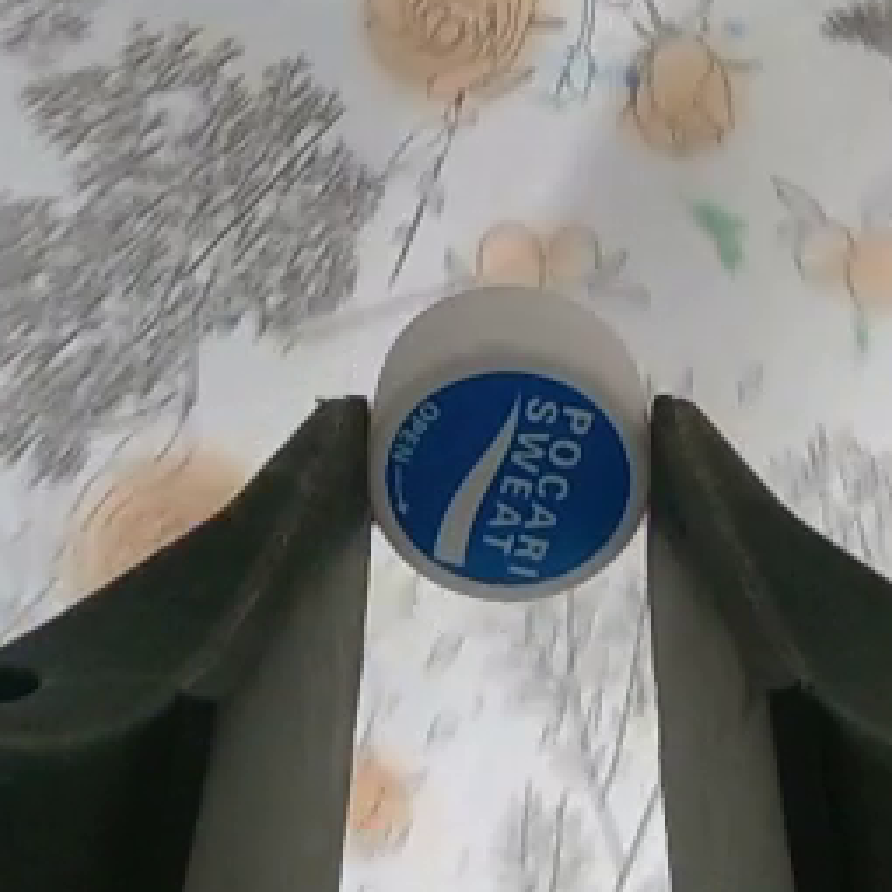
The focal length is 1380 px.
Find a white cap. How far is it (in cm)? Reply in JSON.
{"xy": [512, 400], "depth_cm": 13.3}
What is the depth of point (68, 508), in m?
0.235
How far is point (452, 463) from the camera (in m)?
0.134
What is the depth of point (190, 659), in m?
0.079
